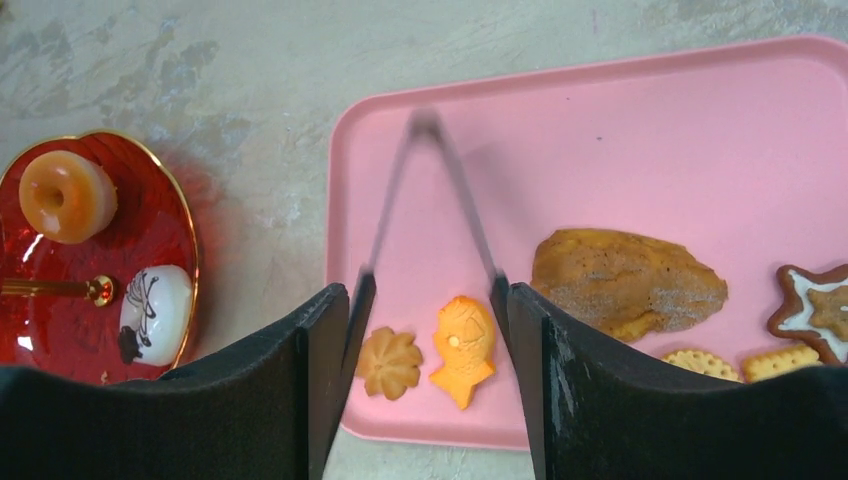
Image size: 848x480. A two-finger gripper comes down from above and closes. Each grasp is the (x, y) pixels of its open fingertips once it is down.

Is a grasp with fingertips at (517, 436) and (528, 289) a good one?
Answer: No

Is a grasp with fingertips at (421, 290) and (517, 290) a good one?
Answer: No

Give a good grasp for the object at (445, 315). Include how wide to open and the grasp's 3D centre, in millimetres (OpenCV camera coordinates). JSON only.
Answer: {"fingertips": [[417, 341], [516, 358]], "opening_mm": 61, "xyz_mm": [20, 61, 260]}

